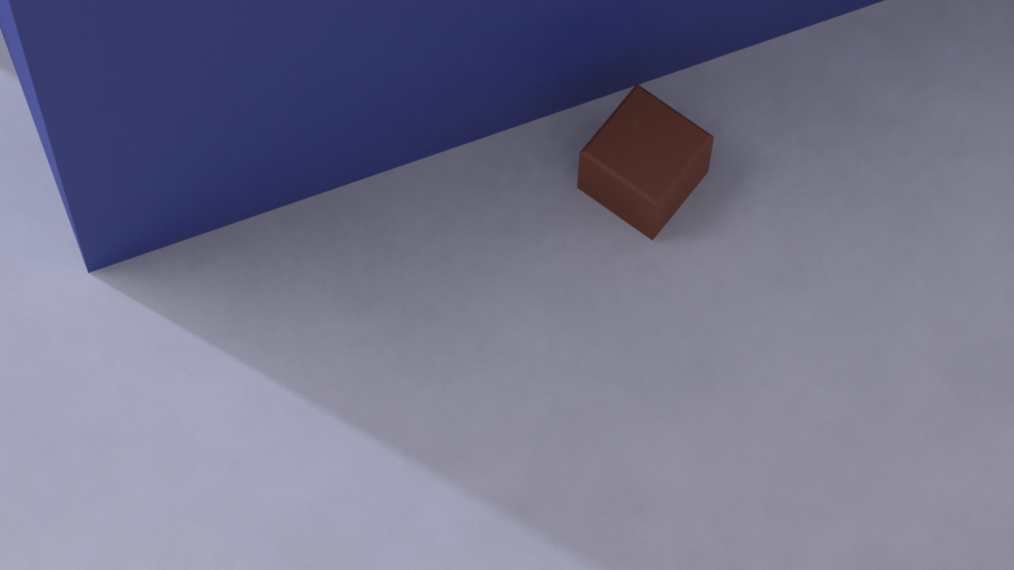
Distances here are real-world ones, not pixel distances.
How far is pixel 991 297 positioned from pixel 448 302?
18.7cm

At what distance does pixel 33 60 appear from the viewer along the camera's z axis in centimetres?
98.8

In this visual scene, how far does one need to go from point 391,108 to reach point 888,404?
0.196m

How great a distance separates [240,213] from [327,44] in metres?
0.113

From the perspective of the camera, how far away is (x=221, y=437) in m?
1.124

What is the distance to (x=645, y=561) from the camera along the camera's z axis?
3.639ft

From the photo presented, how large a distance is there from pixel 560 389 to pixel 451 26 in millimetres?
137

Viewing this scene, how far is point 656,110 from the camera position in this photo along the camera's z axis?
1134 mm

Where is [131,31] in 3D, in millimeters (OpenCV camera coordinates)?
(-112, -76, 994)

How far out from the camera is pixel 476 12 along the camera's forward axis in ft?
3.513

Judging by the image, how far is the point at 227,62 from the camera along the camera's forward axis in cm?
103.8

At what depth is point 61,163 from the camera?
105.9 centimetres

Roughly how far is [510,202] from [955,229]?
0.155m

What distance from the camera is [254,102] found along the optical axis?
107.1cm

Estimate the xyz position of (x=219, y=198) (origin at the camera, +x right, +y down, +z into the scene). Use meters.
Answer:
(-0.098, -0.029, 1.129)

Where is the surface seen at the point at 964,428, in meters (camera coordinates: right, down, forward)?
(0.155, 0.049, 1.127)

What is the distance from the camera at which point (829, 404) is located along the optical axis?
1.130 m

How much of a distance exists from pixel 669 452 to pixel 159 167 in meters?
0.196
